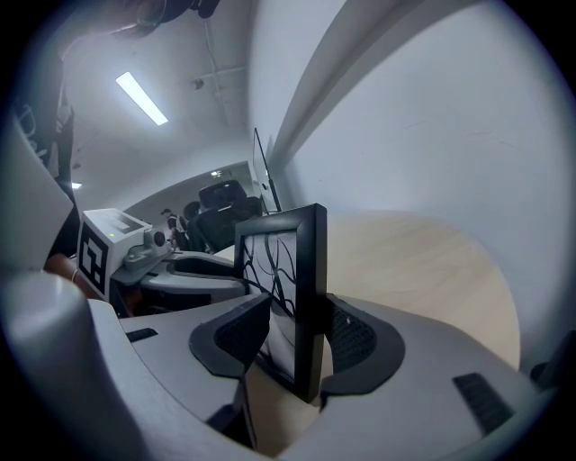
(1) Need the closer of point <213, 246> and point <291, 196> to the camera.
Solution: point <213, 246>
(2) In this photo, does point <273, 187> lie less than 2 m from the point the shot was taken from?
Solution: Yes
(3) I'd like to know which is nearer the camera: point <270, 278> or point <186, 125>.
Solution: point <270, 278>
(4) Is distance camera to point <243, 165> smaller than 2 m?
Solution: No
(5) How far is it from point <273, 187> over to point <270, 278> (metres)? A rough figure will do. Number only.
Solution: 1.3
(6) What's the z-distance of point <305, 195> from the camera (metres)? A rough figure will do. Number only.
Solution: 1.4
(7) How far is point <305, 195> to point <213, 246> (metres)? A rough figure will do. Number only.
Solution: 1.0
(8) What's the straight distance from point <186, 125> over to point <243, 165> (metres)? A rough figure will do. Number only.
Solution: 1.6
